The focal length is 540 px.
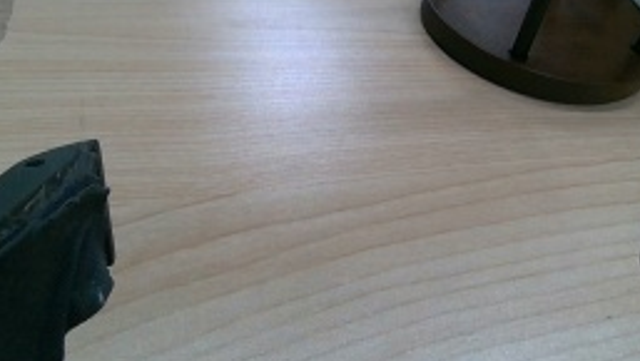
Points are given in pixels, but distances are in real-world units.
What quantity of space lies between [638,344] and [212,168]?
0.126 metres

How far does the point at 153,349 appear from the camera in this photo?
12.2cm

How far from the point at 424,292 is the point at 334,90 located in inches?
3.40

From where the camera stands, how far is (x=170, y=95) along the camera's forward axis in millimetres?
182

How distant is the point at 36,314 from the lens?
0.226ft

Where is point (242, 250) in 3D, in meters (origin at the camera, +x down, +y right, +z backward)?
(0.018, -0.021, -0.144)

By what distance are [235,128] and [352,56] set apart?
67 mm

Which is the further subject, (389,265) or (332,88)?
(332,88)

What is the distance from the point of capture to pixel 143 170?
15.8 centimetres

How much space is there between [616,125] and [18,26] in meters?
0.233

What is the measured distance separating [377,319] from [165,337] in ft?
0.167

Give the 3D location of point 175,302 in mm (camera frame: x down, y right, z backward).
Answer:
(29, -35, -131)

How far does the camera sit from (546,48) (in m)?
0.223

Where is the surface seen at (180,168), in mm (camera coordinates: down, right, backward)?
(-4, -42, -161)

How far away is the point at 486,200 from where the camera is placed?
172 millimetres

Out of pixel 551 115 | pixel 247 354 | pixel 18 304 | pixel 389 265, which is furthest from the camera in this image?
pixel 551 115

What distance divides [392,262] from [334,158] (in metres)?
0.042

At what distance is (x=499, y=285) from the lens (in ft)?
0.492

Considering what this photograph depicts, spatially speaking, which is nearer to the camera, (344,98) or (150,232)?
(150,232)

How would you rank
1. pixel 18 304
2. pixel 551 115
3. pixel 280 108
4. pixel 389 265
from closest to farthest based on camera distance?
pixel 18 304, pixel 389 265, pixel 280 108, pixel 551 115

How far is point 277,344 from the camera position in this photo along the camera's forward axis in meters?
0.128

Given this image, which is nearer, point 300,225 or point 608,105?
point 300,225

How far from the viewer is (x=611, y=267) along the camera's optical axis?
6.32 inches
